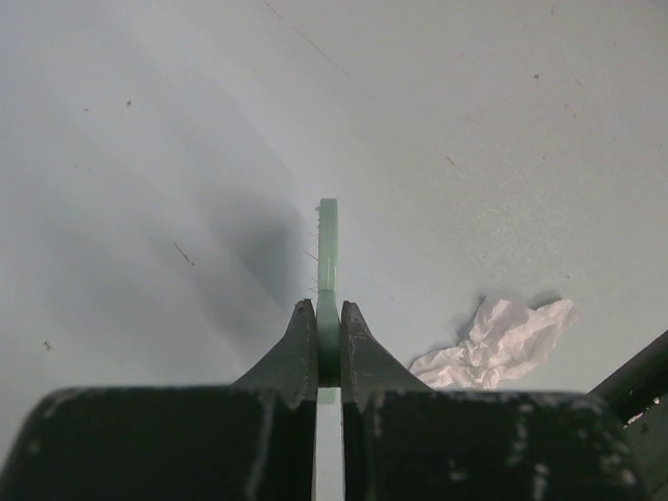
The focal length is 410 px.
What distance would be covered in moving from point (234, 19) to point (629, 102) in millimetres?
346

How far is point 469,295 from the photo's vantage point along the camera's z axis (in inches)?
13.82

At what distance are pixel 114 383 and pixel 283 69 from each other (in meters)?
0.300

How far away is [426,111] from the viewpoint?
34.5cm

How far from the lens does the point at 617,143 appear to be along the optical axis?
0.351 m

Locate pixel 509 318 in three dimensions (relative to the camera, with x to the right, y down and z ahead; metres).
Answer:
(0.150, 0.056, 0.353)

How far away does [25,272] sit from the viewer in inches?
13.25

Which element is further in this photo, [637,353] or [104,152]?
[637,353]

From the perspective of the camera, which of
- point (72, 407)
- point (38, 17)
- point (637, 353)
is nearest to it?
point (72, 407)

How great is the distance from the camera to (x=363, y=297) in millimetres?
347

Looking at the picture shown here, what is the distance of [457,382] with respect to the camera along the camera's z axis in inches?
13.85

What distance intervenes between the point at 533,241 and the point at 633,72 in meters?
0.169

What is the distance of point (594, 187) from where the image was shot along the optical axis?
0.352 meters

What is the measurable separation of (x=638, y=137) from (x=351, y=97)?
0.828ft

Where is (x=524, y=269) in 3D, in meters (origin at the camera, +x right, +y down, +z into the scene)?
(0.162, 0.014, 0.352)

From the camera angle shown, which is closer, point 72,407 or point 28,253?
point 72,407

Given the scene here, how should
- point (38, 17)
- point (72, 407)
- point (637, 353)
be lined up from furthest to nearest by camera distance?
point (637, 353) > point (38, 17) > point (72, 407)

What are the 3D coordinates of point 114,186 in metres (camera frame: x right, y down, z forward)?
(-0.186, -0.056, 0.337)

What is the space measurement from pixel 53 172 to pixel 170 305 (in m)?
0.146

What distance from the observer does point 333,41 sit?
340 millimetres

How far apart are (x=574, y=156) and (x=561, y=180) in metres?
0.024

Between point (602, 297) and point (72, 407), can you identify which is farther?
point (602, 297)

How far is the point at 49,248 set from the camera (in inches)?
13.26
